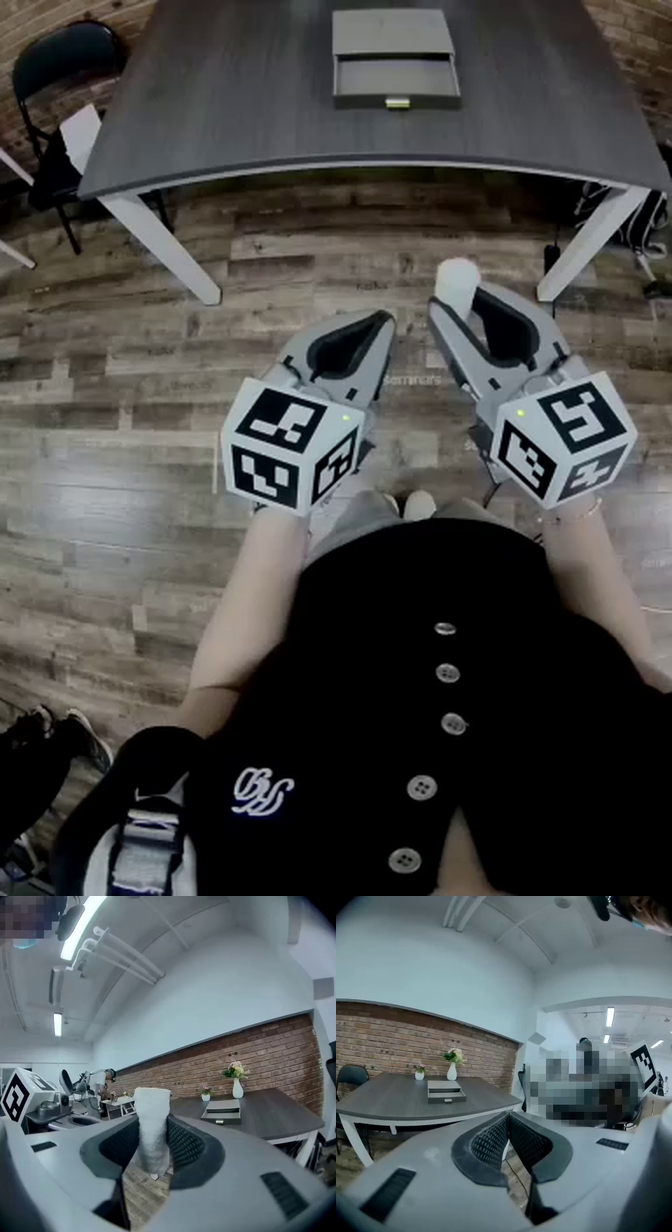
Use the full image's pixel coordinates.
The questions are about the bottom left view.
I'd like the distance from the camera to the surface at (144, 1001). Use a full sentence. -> The depth of the surface at (144, 1001) is 1.65 m.
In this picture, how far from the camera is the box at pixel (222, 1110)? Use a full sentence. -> The estimated depth of the box at pixel (222, 1110) from the camera is 0.62 m.
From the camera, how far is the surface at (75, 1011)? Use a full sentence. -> The surface at (75, 1011) appears at a camera distance of 1.77 m.
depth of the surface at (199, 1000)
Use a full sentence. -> Measured from the camera, the surface at (199, 1000) is 1.11 m away.
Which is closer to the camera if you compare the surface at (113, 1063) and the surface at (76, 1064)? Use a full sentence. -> Of the surface at (113, 1063) and the surface at (76, 1064), the shallower in depth is the surface at (113, 1063).
